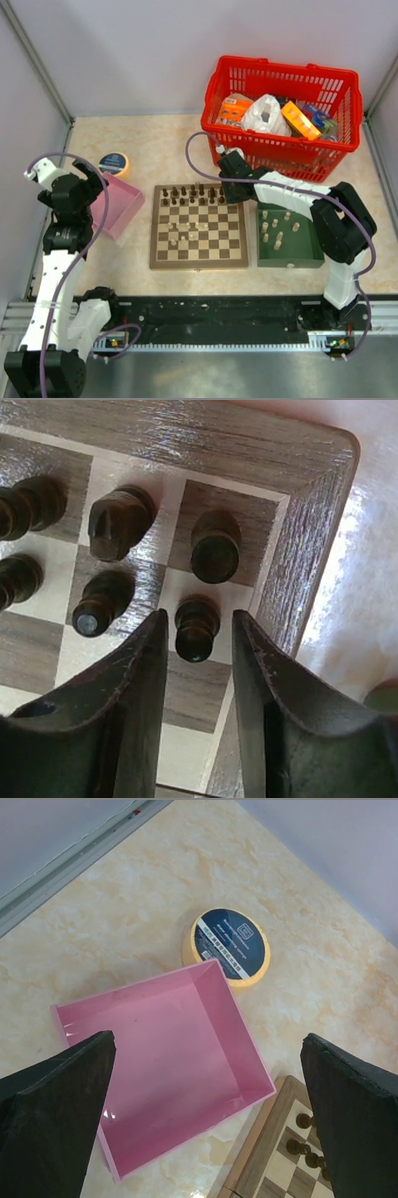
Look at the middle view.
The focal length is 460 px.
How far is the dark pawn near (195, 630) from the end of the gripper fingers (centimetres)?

Around 0.7 centimetres

